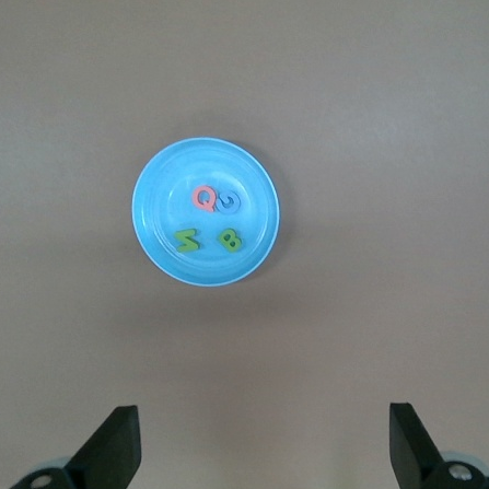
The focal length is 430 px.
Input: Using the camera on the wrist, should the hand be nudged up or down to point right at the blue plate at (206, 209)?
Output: Up.
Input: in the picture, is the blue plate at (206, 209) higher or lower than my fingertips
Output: Higher.
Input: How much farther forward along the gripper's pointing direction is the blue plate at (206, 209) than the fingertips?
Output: 42.6 cm.
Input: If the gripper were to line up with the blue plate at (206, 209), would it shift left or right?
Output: Left.
